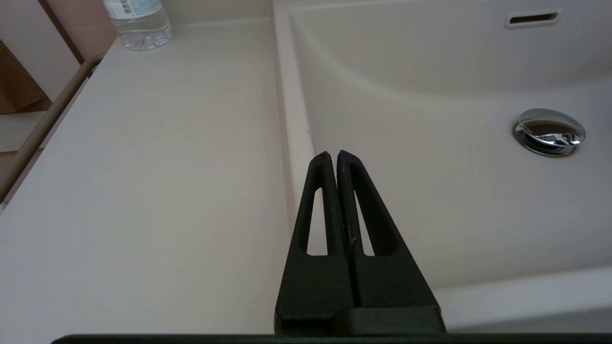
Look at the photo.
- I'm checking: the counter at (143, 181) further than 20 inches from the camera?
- No.
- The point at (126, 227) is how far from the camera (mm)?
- I'd estimate 248 millimetres.
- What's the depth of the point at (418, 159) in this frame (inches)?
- It's roughly 13.8 inches from the lens.
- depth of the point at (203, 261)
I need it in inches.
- I'd estimate 8.9 inches.
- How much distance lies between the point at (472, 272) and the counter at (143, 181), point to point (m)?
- Just about 0.299 metres.
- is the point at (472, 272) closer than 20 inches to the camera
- Yes.
